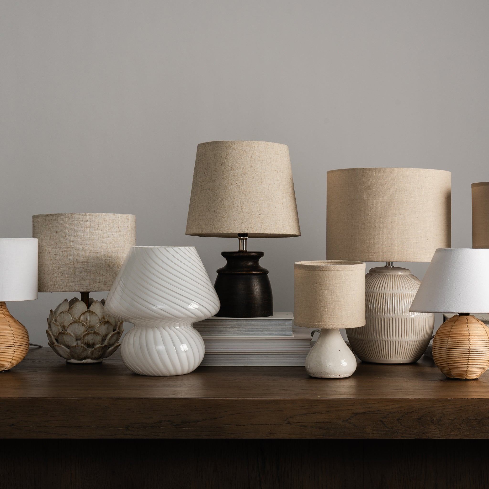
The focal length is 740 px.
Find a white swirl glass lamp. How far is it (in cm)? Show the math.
Location: (163, 308)
Opposite edges: (162, 375), (163, 246)
Apparent size = √((163 − 162)² + (375 − 246)²) = 129 px
True size ≈ 26.8 cm
Distance = focal length × true size / apparent size = 740 × 26.8 / 129 = 153.7 cm
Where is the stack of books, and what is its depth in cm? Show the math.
Location: (254, 341)
Opposite edges: (203, 339), (310, 342)
Apparent size = √((310 − 203)² + (342 − 339)²) = 107 px
True size ≈ 23.7 cm
Distance = focal length × true size / apparent size = 740 × 23.7 / 107 = 163.9 cm
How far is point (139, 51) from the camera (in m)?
2.027
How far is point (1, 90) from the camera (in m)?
2.040
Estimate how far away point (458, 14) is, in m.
2.018
